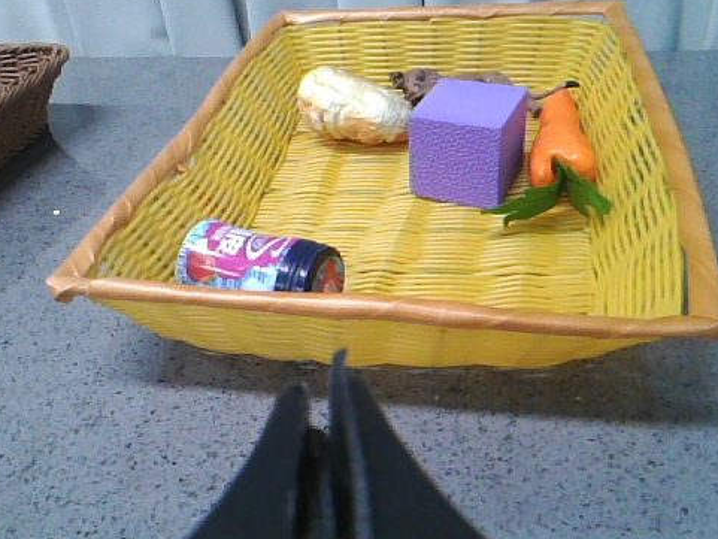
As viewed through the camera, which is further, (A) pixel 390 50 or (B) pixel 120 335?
(A) pixel 390 50

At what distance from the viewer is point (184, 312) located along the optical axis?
0.33 meters

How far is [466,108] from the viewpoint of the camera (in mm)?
462

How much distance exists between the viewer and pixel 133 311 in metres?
0.34

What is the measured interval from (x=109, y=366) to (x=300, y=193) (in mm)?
186

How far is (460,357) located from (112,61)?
0.62m

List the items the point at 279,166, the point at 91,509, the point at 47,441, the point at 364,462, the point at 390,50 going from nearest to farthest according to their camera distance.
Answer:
the point at 364,462
the point at 91,509
the point at 47,441
the point at 279,166
the point at 390,50

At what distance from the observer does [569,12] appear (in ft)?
1.94

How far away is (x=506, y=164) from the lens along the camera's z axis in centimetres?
46.8

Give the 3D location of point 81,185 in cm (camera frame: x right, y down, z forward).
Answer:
(-21.5, -6.4, 55.5)

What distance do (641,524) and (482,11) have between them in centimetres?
43.2

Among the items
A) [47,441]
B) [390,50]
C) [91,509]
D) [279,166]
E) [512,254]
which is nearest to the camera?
[91,509]

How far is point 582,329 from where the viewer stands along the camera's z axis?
29.8 centimetres

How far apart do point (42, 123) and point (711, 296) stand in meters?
0.54

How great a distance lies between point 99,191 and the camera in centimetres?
54.7

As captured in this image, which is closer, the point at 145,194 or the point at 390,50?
the point at 145,194

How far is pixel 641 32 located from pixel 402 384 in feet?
1.66

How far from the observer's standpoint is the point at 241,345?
0.36m

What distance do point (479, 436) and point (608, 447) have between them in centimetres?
5.3

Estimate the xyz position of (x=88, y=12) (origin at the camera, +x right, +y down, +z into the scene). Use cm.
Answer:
(-30.0, -28.5, 79.2)

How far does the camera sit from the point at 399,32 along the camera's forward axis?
0.60 m

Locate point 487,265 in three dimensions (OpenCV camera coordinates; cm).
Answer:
(7.3, -0.3, 42.8)

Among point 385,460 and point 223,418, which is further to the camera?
point 223,418
